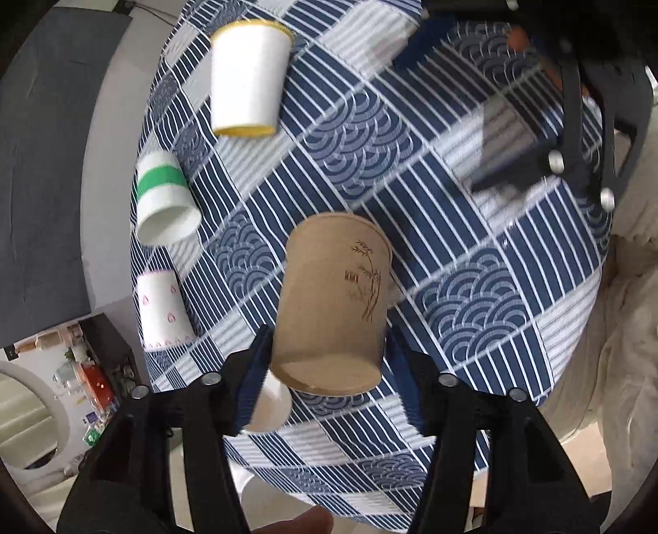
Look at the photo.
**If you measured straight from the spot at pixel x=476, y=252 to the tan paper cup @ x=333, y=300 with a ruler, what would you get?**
roughly 110 mm

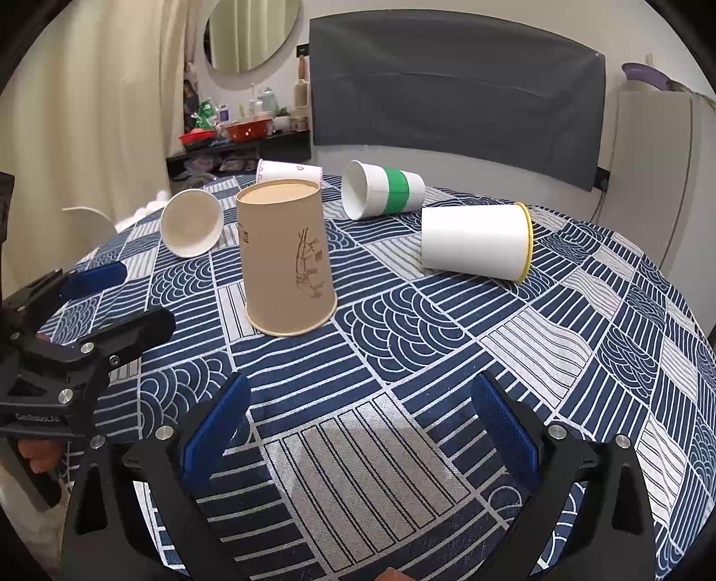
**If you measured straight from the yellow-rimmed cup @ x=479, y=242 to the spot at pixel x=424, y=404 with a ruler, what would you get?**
roughly 131 mm

